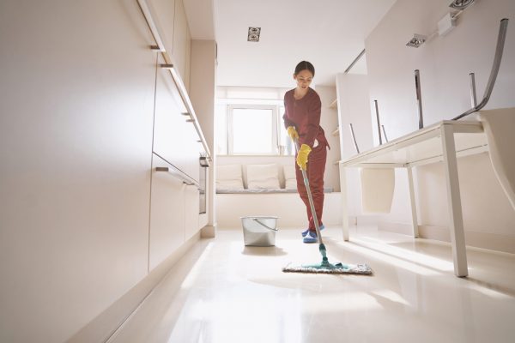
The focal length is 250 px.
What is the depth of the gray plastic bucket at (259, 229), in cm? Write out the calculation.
Endpoints: (242, 230), (277, 230)
Actual size ≈ 25.0 cm
Apparent size = 277 − 242 = 35 px
Depth = focal length × actual size ÷ apparent size = 250 × 25.0 ÷ 35 = 178.6 cm
